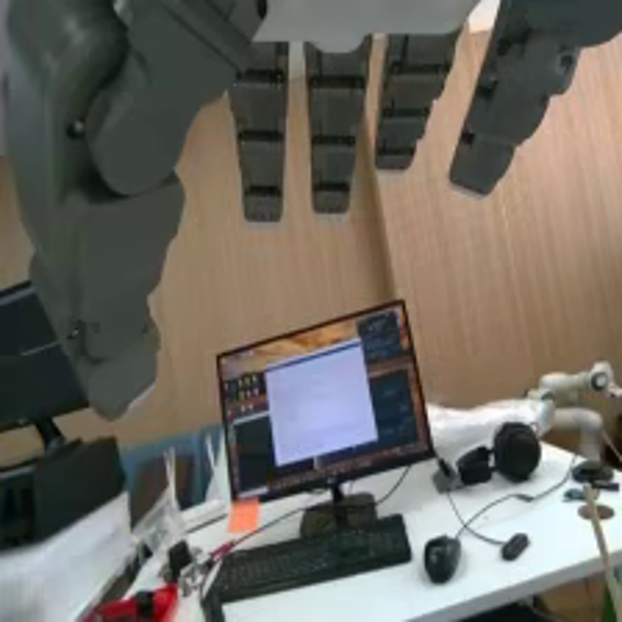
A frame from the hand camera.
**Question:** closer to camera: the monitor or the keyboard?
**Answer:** the keyboard

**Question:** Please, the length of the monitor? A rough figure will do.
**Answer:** 52cm

